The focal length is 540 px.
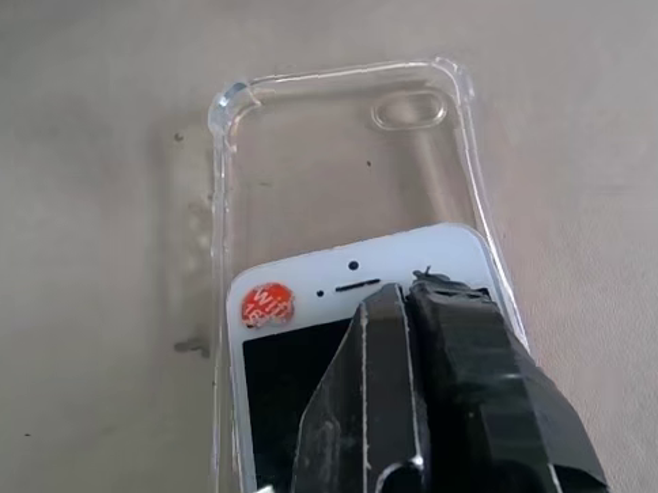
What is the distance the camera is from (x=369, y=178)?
12.8 centimetres

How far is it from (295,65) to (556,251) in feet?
0.262

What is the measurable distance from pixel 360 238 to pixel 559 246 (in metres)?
0.044

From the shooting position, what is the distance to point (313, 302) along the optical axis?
11.1cm

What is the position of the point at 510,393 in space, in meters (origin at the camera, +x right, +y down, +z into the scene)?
(0.021, 0.017, 0.059)

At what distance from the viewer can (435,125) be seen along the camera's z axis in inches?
5.11

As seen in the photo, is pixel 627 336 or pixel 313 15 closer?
pixel 627 336

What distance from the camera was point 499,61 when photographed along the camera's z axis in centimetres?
13.1

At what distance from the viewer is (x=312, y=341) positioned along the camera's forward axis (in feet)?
0.354

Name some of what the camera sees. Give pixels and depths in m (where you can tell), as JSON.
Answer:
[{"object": "clear plastic phone case", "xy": [336, 150]}, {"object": "red sticker", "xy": [265, 307], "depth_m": 0.113}]

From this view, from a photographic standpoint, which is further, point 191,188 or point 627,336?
point 191,188

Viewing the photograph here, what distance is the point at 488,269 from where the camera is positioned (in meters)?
0.110

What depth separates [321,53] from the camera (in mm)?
140

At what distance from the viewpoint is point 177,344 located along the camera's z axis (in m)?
0.120

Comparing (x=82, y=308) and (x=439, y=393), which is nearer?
(x=439, y=393)

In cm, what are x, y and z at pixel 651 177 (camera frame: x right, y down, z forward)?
(7.3, -1.6, 11.6)

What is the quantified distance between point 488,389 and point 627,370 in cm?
6.2

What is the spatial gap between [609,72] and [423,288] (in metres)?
0.080
